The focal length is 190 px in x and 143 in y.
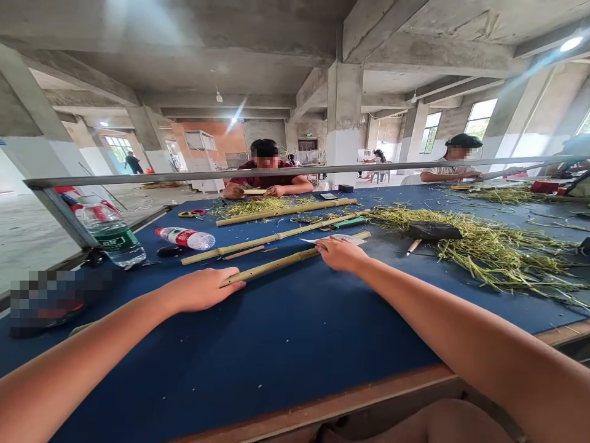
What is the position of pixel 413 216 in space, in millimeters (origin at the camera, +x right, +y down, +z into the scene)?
(439, -25, 682)

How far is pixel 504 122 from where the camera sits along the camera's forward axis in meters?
4.044

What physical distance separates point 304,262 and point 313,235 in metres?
0.177

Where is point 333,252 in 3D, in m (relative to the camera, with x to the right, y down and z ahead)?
(0.084, 0.088, 0.414)

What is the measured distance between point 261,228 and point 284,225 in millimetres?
82

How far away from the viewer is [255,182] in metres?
1.389

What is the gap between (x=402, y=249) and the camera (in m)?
0.495

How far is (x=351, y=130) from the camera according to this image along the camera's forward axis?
144.22 inches

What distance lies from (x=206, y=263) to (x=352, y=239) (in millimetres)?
389

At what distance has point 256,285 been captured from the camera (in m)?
0.399

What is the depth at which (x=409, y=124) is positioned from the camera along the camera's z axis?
23.191 ft

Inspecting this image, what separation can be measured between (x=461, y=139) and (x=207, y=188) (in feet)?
17.920

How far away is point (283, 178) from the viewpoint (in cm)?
147.6

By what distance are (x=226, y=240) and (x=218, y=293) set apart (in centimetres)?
31.8

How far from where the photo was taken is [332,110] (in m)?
3.359

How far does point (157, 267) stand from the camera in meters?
0.515

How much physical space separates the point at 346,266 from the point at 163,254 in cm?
48.8

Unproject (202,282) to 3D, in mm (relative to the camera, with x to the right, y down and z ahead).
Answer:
(-154, 136, 338)
